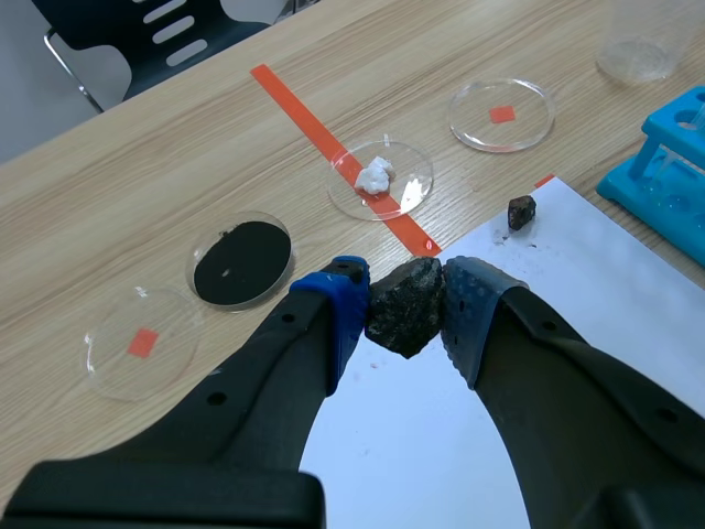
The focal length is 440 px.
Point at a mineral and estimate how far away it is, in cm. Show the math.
Position in the image: (404, 323)
Endpoints: (371, 301), (443, 310)
Size in pixels = sqrt((443 - 371)**2 + (310 - 301)**2) = 73 px
Physical size ~ 2.2 cm
Distance = focal length * physical size / size in pixels = 440 * 2.2 / 73 = 13.3 cm
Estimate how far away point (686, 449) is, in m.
0.061
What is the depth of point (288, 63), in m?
0.475
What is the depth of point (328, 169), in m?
0.385
